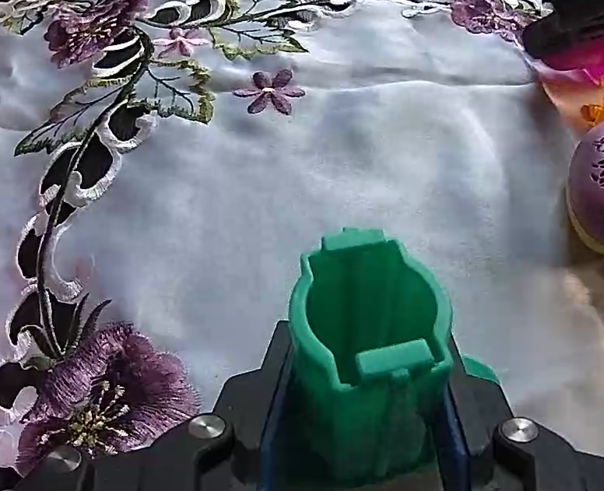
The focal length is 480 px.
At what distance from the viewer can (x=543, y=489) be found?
0.059 meters

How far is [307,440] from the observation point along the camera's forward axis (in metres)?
0.103

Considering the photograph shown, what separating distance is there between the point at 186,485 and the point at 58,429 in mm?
73

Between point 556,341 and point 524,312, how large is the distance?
14 millimetres

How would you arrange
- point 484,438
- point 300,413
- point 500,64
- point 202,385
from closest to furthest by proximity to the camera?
point 484,438, point 300,413, point 202,385, point 500,64

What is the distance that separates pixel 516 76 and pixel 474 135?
0.190 feet

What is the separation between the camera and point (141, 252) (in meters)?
0.149

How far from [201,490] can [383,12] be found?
0.241 m

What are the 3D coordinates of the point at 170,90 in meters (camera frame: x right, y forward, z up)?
(-0.058, 0.194, 0.065)

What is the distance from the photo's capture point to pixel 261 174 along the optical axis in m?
0.168

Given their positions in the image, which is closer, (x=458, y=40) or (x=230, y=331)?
(x=230, y=331)

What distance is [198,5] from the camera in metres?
0.235

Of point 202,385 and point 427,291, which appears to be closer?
point 427,291

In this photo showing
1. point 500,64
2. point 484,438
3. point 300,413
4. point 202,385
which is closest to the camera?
point 484,438

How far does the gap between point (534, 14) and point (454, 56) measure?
0.315 ft

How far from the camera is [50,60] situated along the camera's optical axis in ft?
0.708

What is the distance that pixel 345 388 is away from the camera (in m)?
0.079

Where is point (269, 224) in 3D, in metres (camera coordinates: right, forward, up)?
(-0.011, 0.157, 0.007)

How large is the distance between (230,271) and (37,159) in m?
0.104

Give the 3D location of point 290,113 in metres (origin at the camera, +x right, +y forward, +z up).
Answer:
(-0.005, 0.187, 0.053)

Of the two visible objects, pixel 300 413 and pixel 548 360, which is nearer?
pixel 300 413

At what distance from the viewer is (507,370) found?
0.130 metres

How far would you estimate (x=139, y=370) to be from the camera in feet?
0.416
